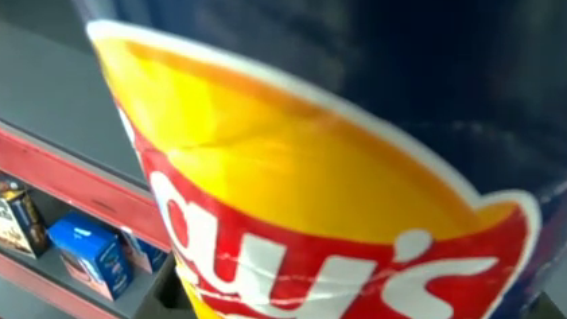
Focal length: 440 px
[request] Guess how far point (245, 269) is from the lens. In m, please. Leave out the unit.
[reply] 0.055
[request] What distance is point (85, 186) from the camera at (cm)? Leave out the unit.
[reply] 39.4
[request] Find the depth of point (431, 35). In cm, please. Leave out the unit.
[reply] 3.6
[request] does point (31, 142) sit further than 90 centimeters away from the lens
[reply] no
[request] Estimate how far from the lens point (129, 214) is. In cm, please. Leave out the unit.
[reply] 38.2
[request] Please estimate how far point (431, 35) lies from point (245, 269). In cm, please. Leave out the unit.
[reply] 3.5
